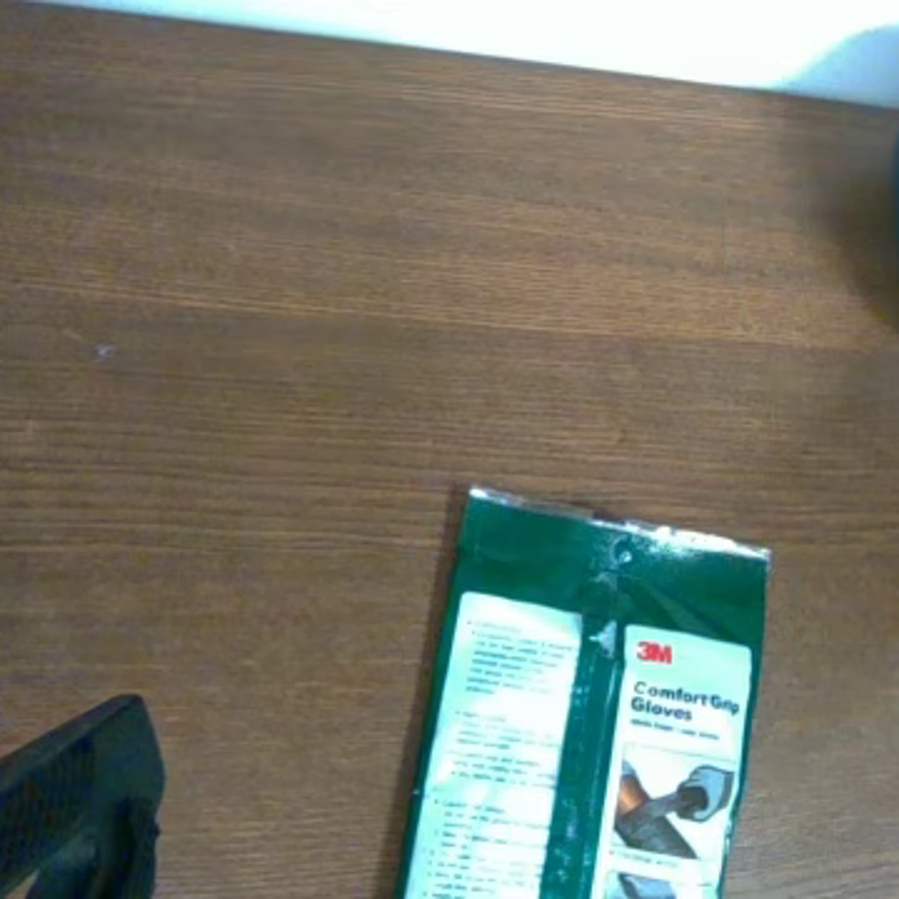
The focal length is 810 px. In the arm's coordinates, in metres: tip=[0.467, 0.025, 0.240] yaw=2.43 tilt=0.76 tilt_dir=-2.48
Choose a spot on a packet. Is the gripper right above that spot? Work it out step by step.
Packet: at (598, 663)
Going straight down, the gripper lands at: (448, 702)
Error right in the picture: about 0.061 m
Error up in the picture: about 0.016 m
Picture right, in the arm's axes = (cos(yaw), sin(yaw)) = (cos(2.43), sin(2.43)) = (-0.757, 0.653)
Picture up, in the arm's axes = (-sin(yaw), cos(yaw)) = (-0.653, -0.757)
Move = error right * picture right + error up * picture up = 0.061 * (-0.757, 0.653) + 0.016 * (-0.653, -0.757) = (-0.057, 0.028) m
Target = tip + move = (0.467, 0.025) + (-0.057, 0.028) = (0.410, 0.053) m
Length of the move = sqrt((-0.057)^2 + 0.028^2) = 0.064 m
Lined up (within 0.02 m)? 0.064 >= 0.02, so no
